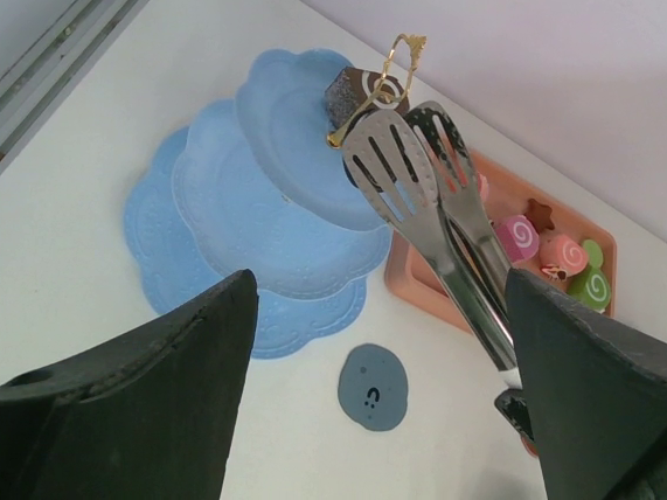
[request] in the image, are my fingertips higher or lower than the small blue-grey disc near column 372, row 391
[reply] higher
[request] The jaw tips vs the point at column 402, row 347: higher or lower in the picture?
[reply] higher
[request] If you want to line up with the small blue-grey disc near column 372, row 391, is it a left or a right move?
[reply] left
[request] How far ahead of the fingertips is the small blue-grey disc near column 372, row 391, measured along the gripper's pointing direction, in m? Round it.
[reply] 0.12 m
